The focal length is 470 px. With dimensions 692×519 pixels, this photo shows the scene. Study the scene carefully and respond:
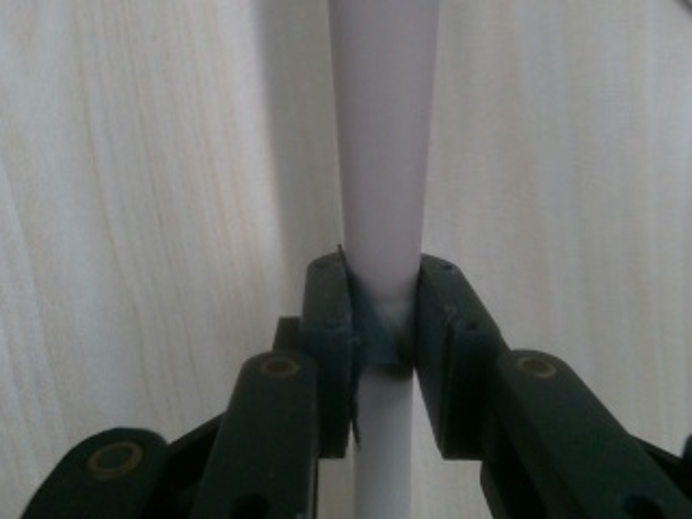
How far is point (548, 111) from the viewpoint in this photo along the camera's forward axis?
0.485 ft

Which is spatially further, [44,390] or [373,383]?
[44,390]

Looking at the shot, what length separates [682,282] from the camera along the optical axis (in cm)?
16.5

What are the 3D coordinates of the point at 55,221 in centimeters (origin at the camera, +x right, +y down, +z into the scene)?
(-7.7, -1.0, 12.1)

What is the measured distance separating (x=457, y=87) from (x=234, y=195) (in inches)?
2.88

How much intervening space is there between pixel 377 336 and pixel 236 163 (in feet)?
0.217

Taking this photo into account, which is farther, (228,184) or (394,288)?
(228,184)

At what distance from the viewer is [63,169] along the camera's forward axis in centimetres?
12.0

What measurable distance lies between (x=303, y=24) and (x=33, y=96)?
0.240 feet

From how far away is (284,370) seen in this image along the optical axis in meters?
0.073

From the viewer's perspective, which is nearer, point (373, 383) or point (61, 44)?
point (373, 383)

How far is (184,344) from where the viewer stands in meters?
0.131

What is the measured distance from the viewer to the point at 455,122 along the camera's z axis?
14.2 centimetres

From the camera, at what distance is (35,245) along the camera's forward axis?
0.121 meters

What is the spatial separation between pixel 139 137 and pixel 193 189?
0.019 meters

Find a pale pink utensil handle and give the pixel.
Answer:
(381, 163)

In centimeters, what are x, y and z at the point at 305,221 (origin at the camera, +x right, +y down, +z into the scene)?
(-1.2, -1.1, 13.5)

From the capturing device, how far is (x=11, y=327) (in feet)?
0.398
